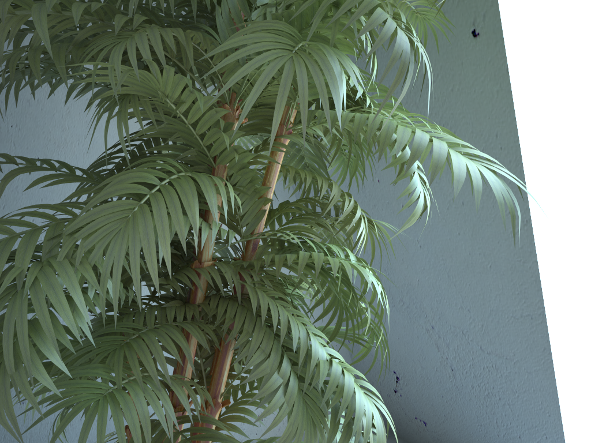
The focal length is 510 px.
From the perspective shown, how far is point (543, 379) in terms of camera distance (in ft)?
5.82

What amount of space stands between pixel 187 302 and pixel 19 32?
1.65 ft

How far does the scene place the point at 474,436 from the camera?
88.4 inches

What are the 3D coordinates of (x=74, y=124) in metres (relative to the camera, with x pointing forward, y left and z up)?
(1.74, 0.75, 0.33)

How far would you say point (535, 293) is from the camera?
5.31 ft

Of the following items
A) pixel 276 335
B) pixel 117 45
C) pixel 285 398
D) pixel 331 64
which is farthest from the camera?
pixel 276 335

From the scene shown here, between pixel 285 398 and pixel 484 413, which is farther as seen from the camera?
pixel 484 413

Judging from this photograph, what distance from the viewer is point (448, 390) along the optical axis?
2223 millimetres

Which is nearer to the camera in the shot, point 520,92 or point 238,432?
point 238,432

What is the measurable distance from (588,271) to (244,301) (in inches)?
58.1

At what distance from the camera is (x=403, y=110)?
1131mm

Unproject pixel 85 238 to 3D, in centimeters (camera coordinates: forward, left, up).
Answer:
(61, 25, -2)

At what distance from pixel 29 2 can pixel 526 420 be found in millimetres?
2063

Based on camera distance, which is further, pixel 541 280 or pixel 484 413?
pixel 484 413

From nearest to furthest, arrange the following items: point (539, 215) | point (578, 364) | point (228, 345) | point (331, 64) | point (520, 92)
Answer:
point (331, 64) < point (228, 345) < point (520, 92) < point (539, 215) < point (578, 364)

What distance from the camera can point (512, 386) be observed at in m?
1.91

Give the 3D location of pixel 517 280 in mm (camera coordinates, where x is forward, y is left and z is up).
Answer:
(1647, -716, -189)

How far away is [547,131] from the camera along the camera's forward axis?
4.93ft

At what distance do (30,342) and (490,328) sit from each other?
1.66m

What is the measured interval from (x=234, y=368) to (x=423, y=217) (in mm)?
1134

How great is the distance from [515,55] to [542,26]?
16 centimetres

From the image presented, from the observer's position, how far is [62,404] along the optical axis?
59 cm

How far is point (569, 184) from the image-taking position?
5.36 ft
